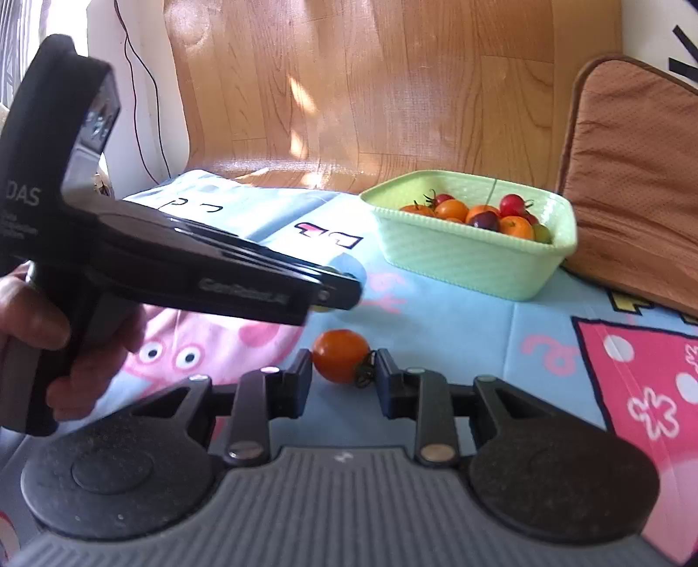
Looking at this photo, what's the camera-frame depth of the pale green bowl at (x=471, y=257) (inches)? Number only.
8.2
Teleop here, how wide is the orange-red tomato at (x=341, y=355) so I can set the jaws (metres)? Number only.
0.023
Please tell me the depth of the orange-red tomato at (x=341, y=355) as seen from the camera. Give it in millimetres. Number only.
137
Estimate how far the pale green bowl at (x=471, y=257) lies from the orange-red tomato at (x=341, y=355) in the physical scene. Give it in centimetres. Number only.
12.2
